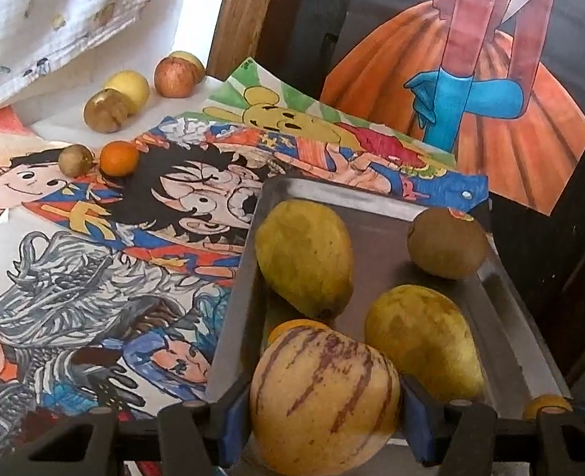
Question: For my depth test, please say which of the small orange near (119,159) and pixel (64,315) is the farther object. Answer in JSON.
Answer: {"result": "small orange near (119,159)"}

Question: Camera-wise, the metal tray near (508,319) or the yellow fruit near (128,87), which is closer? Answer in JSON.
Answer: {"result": "metal tray"}

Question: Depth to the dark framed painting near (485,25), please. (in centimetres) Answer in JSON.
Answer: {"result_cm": 72.2}

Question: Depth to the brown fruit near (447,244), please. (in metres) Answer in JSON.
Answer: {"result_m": 0.290}

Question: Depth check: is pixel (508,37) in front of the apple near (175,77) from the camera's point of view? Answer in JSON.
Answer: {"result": false}

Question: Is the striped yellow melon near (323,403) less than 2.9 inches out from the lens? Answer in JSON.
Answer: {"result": false}

